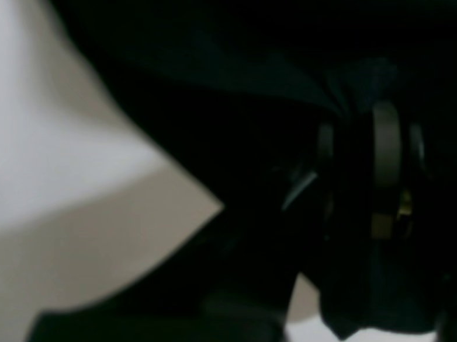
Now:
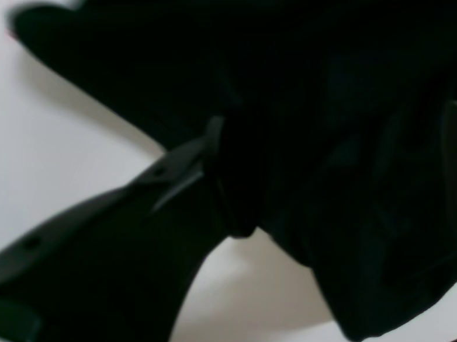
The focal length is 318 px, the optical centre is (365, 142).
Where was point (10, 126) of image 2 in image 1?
out of view
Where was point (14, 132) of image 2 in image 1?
out of view
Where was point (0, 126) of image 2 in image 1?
out of view
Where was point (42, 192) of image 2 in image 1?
out of view
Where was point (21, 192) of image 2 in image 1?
out of view
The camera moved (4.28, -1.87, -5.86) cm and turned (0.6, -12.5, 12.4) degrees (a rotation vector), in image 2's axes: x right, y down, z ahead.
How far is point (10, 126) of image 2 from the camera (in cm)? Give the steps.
In image 1: out of view, so can't triangulate
Depth ≈ 23.3 cm
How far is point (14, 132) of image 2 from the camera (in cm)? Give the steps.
In image 1: out of view, so can't triangulate
Depth ≈ 23.3 cm
